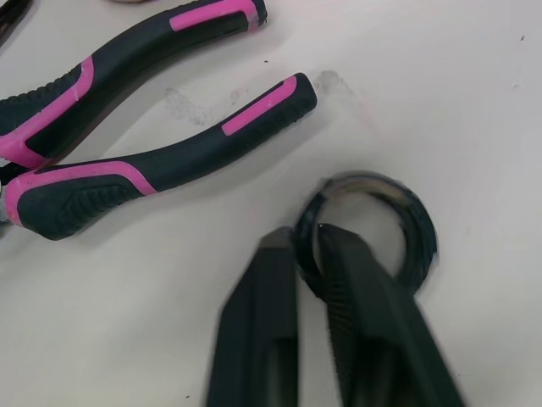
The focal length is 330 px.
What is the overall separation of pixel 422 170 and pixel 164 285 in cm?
9.5

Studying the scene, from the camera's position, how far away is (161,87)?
0.121 meters

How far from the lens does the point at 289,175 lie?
114mm

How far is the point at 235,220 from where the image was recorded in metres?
0.114

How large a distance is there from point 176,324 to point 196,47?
0.096 m

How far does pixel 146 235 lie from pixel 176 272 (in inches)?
0.68

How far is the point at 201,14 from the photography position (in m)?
0.106

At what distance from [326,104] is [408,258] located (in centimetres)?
5.9

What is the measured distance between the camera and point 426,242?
0.315 feet

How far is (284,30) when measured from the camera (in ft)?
0.397

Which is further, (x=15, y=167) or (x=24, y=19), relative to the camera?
(x=24, y=19)

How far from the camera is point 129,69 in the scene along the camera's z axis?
0.363ft

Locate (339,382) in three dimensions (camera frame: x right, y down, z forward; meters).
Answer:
(0.015, 0.040, 0.075)

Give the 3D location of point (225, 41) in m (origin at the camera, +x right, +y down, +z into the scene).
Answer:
(-0.017, -0.060, 0.122)

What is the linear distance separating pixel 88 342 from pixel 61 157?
2.62 inches

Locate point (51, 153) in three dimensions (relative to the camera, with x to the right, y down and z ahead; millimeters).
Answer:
(-75, -17, 111)

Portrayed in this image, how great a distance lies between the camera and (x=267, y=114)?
0.102 m

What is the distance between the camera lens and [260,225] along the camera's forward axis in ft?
0.368

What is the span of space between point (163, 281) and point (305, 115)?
7.6 centimetres

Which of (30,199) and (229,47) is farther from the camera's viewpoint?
(229,47)
